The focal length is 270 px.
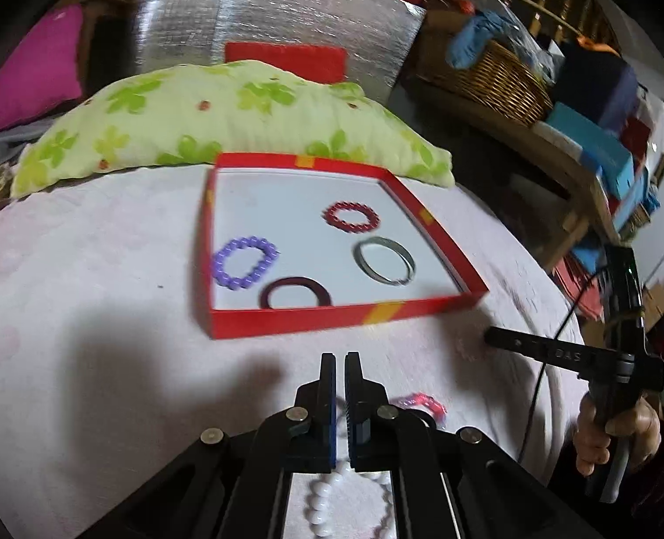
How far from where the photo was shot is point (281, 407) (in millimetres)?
148

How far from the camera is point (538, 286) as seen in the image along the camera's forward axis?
390mm

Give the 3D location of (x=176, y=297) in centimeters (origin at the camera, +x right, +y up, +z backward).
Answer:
(-11.9, -1.9, -18.2)

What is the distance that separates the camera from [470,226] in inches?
17.96

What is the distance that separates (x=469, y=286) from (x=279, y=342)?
21.5cm

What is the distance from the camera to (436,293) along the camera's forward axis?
261 mm

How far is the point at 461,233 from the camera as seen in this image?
0.415 meters

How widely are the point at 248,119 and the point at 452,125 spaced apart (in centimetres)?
103.7

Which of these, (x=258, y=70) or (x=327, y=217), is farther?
(x=258, y=70)

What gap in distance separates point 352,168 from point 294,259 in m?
0.229

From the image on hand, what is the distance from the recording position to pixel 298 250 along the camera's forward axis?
24.8 cm

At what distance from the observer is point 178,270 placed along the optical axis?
201mm

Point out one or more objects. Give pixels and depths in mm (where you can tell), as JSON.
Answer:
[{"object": "red bead bracelet", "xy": [351, 216]}, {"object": "pink bracelet", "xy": [419, 403]}, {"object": "dark bangle", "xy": [295, 293]}, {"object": "red tray", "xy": [349, 319], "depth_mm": 195}, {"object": "green floral pillow", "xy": [230, 117], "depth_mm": 331}, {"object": "purple bead bracelet", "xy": [244, 262]}]

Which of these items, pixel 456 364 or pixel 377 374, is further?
pixel 456 364

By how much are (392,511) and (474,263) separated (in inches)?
13.27

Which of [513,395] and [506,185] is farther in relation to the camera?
[506,185]

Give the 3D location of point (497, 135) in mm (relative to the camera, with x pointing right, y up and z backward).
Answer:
(444, 375, -564)

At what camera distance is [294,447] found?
6.1 centimetres
